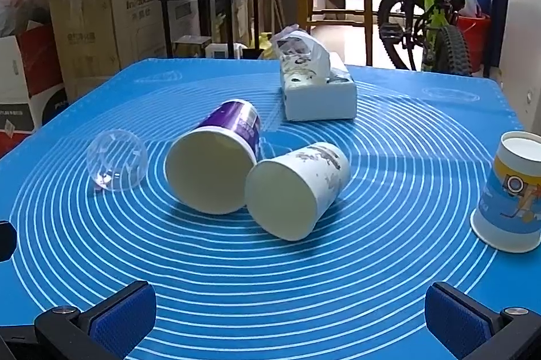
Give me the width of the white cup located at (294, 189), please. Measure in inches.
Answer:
About 2.4 in.
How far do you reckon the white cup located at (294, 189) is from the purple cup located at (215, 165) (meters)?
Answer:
About 0.076 m.
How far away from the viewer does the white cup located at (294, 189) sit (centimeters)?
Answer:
About 32.2 cm.
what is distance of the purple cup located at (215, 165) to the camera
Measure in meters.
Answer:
About 0.354 m.
